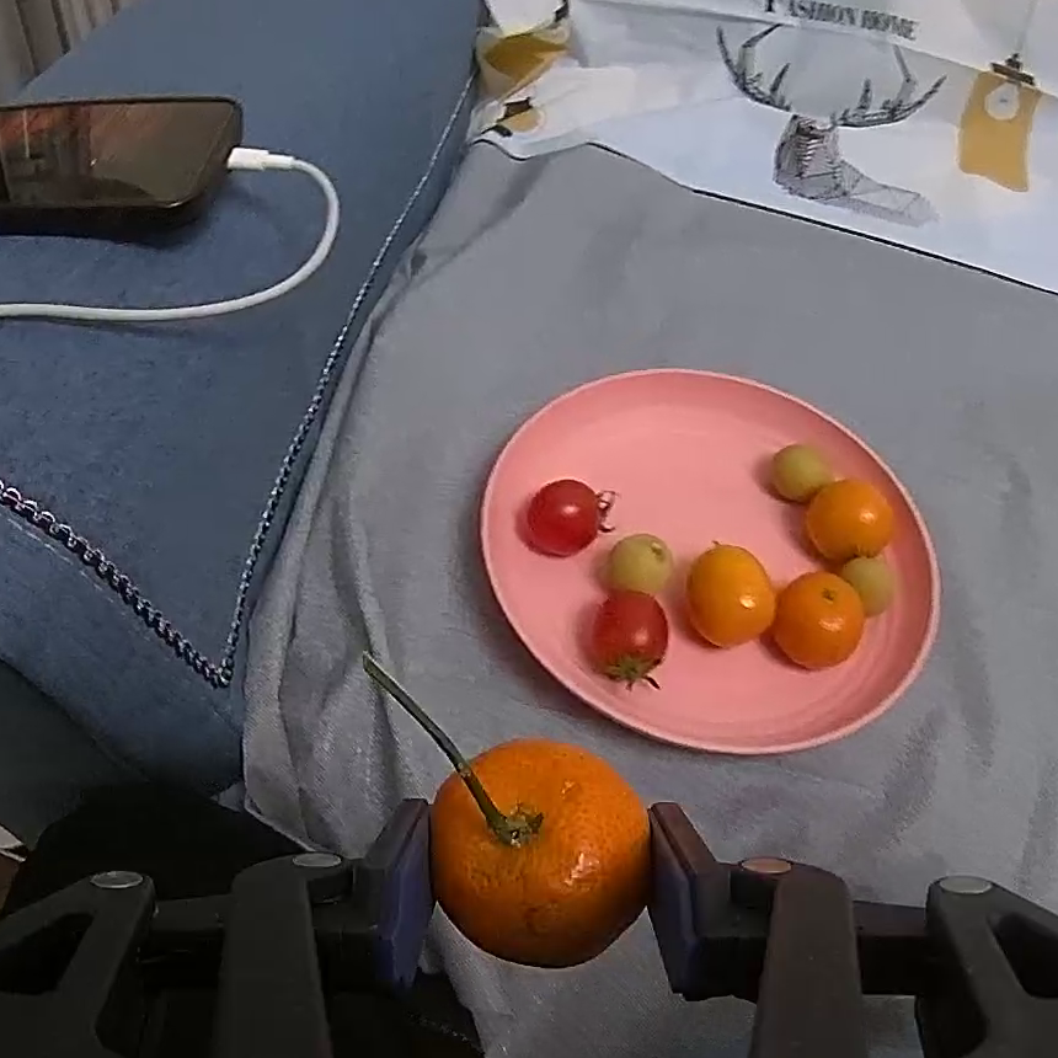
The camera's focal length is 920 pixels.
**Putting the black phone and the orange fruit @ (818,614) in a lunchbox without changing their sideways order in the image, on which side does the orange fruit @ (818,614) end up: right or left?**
right

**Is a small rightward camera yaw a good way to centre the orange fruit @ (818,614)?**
yes

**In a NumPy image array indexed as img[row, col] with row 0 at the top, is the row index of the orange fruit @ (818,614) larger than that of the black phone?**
yes

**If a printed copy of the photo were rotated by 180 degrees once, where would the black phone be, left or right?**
right

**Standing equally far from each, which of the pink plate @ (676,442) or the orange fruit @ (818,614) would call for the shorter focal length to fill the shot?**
the pink plate

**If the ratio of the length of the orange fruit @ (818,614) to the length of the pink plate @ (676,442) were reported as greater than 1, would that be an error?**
yes

